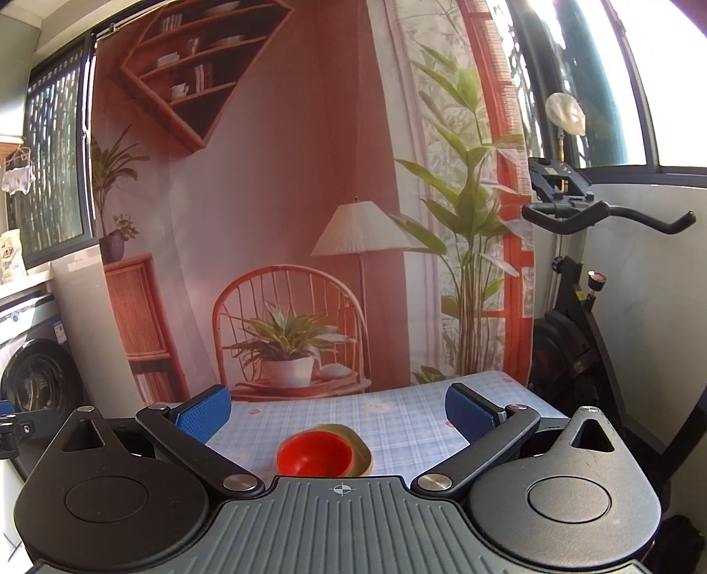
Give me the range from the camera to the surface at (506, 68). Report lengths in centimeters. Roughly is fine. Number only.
67
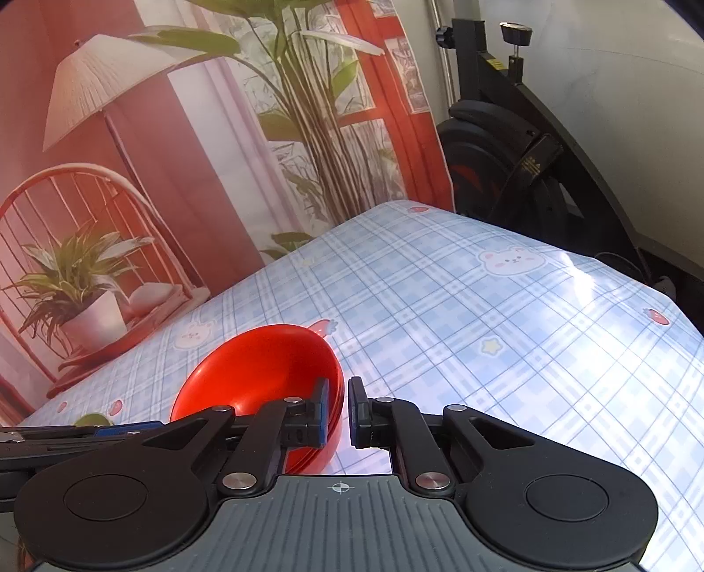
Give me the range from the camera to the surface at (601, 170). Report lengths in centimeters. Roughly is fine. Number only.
55
